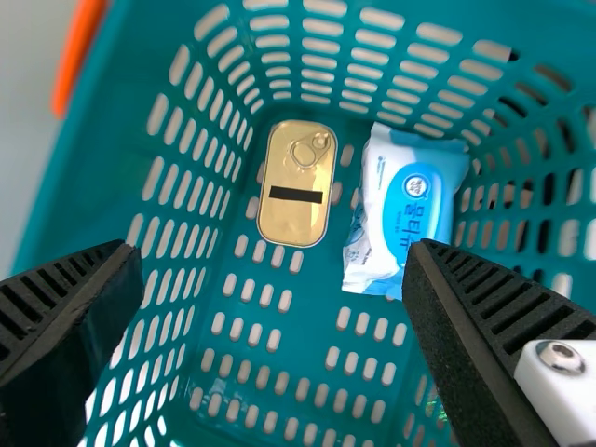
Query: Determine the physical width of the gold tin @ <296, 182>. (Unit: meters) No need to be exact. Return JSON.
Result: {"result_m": 0.06}
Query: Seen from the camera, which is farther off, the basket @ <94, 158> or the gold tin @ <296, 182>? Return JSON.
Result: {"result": "gold tin"}
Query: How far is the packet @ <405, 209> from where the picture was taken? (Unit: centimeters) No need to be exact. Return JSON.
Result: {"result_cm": 28}
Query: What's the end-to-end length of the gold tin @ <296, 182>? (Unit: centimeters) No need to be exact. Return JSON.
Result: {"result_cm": 10}
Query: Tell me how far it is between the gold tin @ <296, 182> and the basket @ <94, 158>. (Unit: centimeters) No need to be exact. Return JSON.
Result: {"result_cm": 17}
